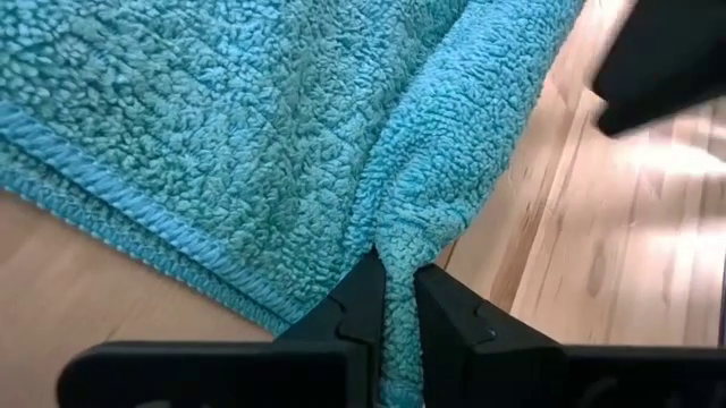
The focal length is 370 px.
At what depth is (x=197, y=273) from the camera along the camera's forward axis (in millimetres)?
87

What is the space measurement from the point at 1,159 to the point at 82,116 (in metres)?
0.015

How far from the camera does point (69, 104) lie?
0.071 meters

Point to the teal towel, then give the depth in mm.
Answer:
(396, 266), 96 mm

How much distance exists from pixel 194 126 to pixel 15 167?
0.033 meters

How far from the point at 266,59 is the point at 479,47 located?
0.211 ft

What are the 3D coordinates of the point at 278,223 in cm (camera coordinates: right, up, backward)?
(-2.3, -0.4, -9.7)

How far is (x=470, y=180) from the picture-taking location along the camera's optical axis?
0.348ft

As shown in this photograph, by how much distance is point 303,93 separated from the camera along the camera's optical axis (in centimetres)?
10.2

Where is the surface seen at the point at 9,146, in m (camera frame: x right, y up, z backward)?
(-0.066, 0.011, -0.068)

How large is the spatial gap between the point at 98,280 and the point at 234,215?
3.1 centimetres

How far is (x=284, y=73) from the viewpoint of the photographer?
0.094 metres

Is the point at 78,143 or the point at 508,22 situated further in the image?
the point at 508,22

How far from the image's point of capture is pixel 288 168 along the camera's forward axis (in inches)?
3.84

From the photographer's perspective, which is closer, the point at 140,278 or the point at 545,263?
the point at 140,278

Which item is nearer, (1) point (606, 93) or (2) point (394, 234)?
(2) point (394, 234)

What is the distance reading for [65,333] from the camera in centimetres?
7.4

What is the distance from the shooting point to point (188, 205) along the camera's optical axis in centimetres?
8.4
